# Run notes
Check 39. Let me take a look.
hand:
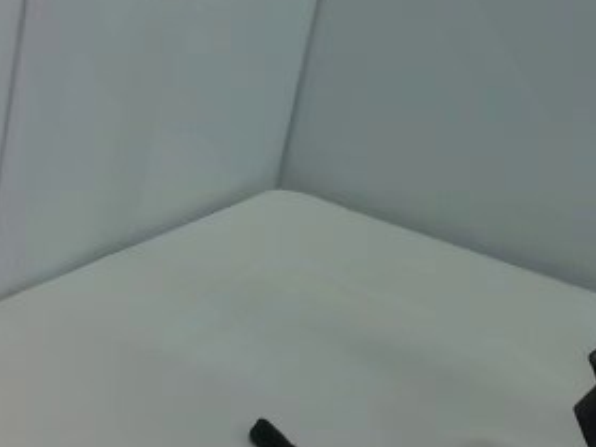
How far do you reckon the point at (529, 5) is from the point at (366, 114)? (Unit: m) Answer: About 0.147 meters apart.
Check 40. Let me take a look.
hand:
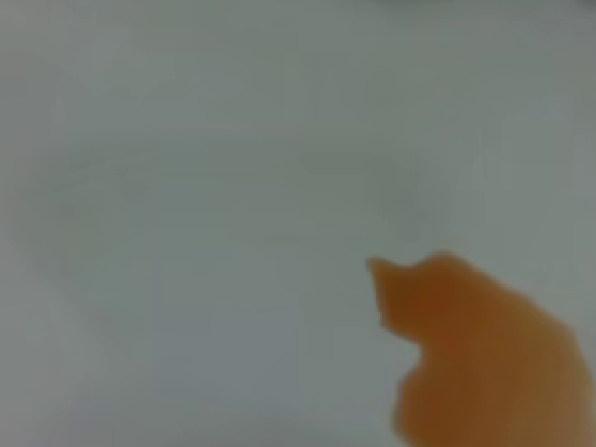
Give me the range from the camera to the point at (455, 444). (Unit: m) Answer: Its depth is about 0.292 meters.
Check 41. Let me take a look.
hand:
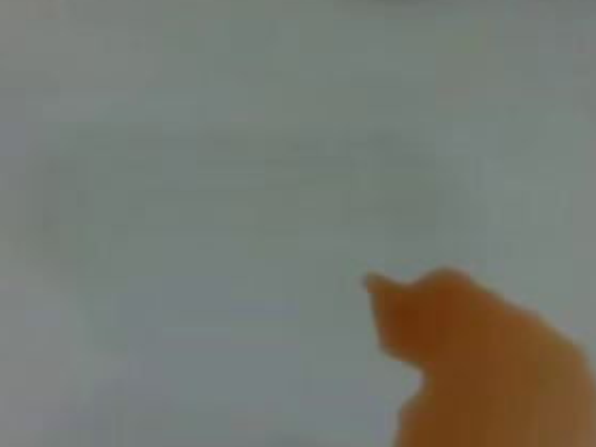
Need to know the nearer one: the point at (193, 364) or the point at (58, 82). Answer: The point at (193, 364), by the look of it.
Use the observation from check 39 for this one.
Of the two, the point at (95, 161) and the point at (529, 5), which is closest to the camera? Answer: The point at (95, 161) is closer to the camera.
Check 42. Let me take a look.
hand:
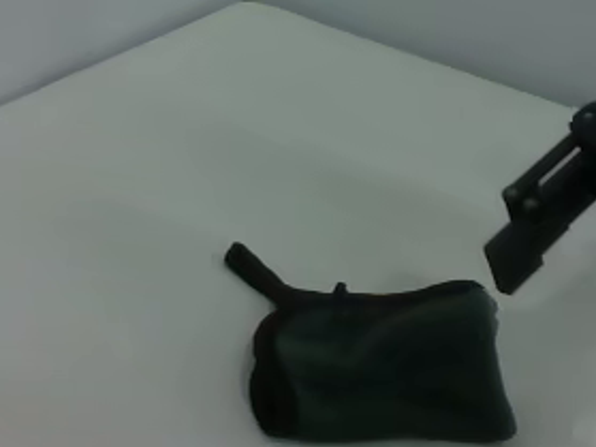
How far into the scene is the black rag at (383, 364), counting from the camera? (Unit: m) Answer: I'd estimate 0.539 meters.
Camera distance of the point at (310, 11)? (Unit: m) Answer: It's about 0.988 meters away.
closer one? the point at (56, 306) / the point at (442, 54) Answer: The nearer one is the point at (56, 306).
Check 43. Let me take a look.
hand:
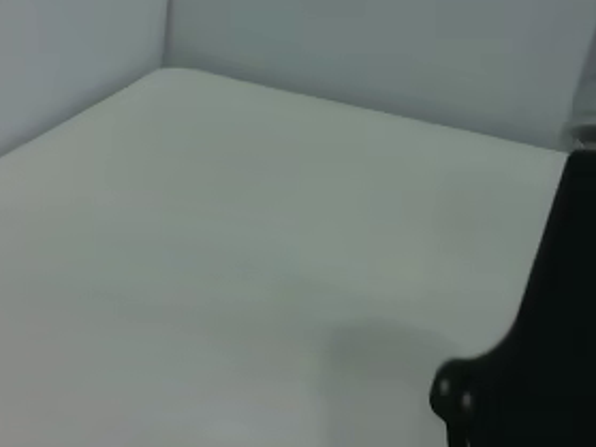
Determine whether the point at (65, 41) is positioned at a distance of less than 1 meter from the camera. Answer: Yes
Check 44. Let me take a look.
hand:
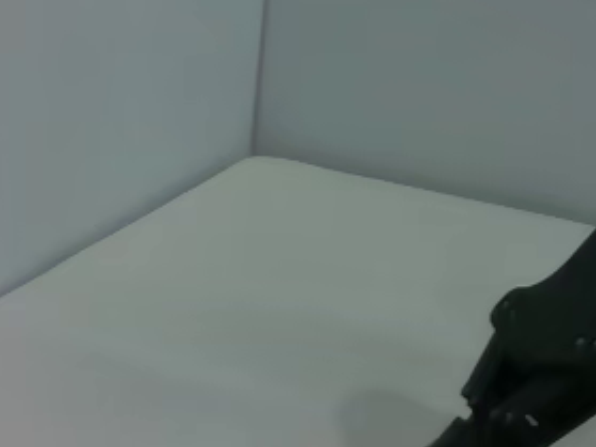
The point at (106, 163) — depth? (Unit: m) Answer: I'd say 0.789 meters.
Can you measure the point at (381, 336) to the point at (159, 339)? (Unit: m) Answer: roughly 0.123 meters
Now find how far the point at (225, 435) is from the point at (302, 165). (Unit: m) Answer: They're about 0.419 meters apart.
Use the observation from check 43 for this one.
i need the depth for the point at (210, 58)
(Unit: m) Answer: About 0.975 meters.
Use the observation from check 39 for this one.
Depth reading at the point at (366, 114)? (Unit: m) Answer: The point at (366, 114) sits about 0.995 meters away.
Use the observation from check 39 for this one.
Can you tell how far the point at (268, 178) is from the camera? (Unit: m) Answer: 1.013 meters or so.
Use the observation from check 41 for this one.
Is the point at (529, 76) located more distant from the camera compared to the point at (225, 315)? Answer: Yes
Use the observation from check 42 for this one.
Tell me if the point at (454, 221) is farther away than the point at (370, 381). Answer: Yes
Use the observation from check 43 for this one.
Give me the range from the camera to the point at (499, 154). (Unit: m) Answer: Roughly 0.895 meters.
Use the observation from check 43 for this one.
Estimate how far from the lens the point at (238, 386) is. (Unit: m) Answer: Depth: 0.575 meters.
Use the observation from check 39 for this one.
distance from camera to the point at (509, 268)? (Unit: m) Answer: 0.963 meters from the camera.
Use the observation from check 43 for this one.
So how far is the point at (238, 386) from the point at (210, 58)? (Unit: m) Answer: They're about 0.447 meters apart.
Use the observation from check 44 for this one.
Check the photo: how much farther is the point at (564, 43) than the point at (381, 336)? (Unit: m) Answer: About 0.190 meters.
